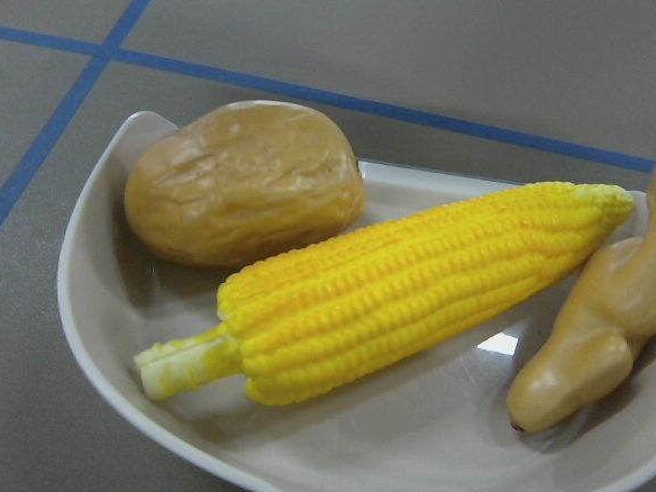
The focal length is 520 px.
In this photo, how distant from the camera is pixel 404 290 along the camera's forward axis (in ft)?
0.588

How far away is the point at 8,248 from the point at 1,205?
0.082ft

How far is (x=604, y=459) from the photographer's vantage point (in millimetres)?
178

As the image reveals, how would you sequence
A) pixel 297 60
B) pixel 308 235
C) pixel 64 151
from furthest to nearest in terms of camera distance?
pixel 297 60 > pixel 64 151 > pixel 308 235

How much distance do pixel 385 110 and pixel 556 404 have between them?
172 mm

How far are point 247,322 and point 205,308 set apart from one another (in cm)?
5.1

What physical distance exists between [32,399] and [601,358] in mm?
207

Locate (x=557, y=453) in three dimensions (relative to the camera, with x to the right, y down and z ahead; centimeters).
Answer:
(8.7, 7.8, 19.5)

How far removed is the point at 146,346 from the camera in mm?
202

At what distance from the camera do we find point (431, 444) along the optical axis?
0.640 feet

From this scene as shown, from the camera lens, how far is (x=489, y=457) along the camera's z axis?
195 millimetres

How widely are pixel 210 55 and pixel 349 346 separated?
8.07 inches

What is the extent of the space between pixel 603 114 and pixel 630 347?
167 millimetres

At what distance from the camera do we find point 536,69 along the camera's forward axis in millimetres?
313

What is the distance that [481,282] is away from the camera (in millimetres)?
191

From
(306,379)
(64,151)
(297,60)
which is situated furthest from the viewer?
(297,60)

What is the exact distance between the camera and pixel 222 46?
1.001 ft

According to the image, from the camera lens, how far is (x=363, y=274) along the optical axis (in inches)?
6.98

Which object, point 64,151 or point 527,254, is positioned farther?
point 64,151

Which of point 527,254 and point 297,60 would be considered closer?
point 527,254

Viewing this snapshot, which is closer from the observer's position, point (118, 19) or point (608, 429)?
point (608, 429)

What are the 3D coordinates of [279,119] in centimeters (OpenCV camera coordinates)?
(-1.8, -4.7, 19.5)

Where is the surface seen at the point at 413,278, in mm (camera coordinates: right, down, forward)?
(30, 11, 181)
